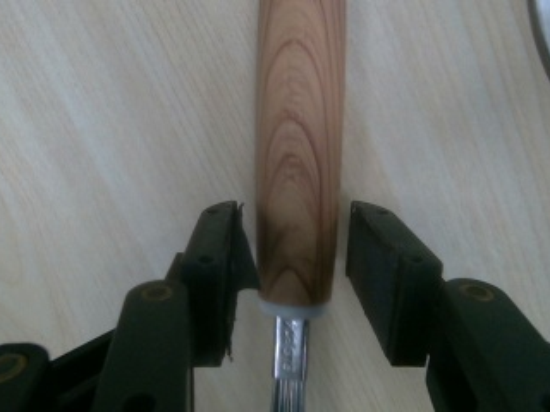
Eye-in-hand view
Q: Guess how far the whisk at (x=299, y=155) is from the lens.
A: around 9.9 centimeters
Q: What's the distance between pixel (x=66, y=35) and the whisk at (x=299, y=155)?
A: around 7.9 centimeters
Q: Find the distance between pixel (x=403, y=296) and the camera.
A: around 7.0 centimeters
